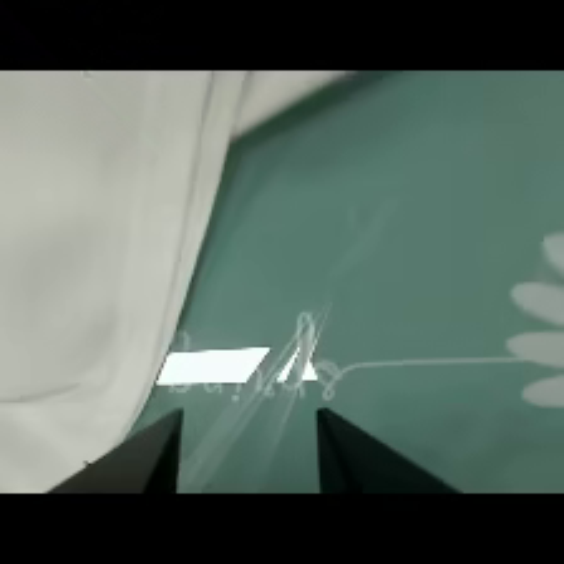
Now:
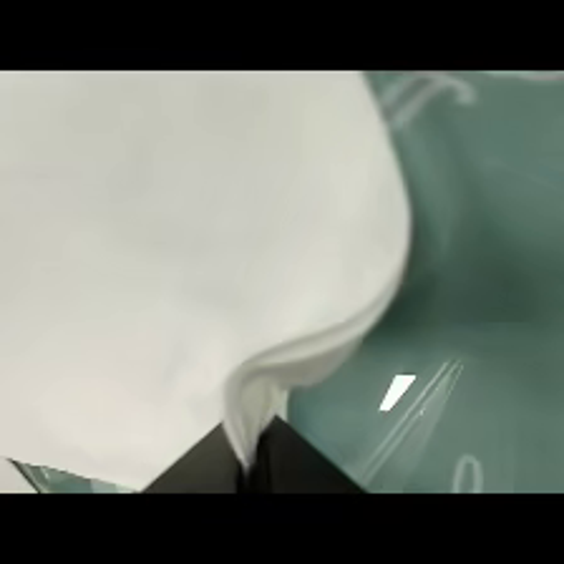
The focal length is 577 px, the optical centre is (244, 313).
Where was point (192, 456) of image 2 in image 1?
on the gripper
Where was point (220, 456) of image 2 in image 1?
on the gripper
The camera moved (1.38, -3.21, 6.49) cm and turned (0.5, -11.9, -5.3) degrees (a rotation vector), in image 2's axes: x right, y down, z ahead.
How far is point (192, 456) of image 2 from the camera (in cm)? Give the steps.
In image 1: it moves with the camera, so can't triangulate
Depth by eye: about 14.8 cm
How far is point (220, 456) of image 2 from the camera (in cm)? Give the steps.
In image 1: it moves with the camera, so can't triangulate
Depth by eye: about 14.9 cm
